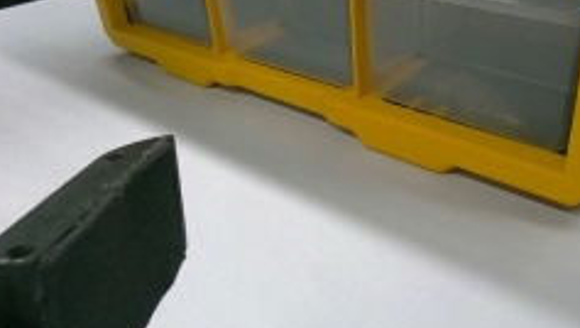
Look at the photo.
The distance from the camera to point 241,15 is 34 cm.
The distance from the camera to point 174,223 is 10 cm.
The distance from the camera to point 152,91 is 39 cm.
